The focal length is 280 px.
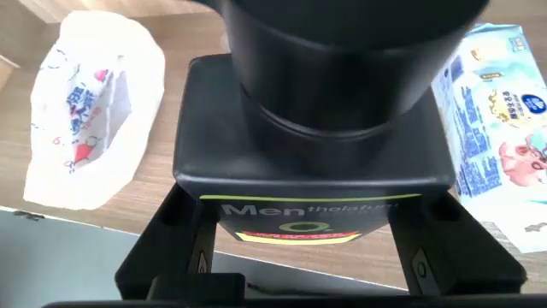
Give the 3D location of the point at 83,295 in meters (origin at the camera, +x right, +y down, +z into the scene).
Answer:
(-0.803, 0.610, 1.167)

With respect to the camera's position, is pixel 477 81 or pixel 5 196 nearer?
pixel 477 81

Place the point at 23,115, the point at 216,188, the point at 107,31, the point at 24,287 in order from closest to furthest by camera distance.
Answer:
1. the point at 216,188
2. the point at 107,31
3. the point at 23,115
4. the point at 24,287

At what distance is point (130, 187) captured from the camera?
1.610ft

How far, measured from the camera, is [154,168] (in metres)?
0.493

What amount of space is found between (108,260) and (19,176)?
0.794 metres

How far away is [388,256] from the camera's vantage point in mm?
360

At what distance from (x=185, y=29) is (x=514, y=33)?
1.858 ft

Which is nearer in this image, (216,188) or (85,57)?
(216,188)

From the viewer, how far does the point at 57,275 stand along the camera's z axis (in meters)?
1.236

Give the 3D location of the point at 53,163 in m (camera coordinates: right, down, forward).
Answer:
(-0.370, 0.017, 0.464)

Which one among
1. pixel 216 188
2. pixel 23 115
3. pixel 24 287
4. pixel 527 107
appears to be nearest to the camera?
pixel 216 188

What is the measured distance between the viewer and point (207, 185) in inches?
2.79

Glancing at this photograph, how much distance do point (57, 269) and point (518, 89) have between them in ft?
5.519

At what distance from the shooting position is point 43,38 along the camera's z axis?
28.19 inches

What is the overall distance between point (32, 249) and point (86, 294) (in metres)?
0.420

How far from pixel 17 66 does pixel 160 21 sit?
1.291ft

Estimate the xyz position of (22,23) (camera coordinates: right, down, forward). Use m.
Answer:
(-0.614, -0.324, 0.674)

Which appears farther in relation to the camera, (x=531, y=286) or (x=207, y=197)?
(x=531, y=286)

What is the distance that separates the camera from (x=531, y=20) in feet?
1.383

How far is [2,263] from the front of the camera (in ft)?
4.368

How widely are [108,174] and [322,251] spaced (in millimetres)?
349

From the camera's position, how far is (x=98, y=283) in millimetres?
1179
